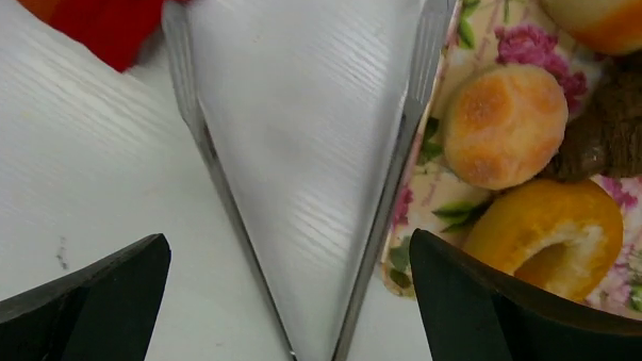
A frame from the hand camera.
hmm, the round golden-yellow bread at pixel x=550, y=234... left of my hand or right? For the round golden-yellow bread at pixel x=550, y=234, it's right.
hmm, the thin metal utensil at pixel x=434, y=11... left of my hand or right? For the thin metal utensil at pixel x=434, y=11, it's right.
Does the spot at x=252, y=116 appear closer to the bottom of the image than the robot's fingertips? No.
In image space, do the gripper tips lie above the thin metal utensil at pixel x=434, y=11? No.
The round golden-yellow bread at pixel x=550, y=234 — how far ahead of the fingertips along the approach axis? Around 3.9 centimeters to go.
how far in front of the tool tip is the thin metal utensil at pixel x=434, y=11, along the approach Approx. 13.2 centimeters.
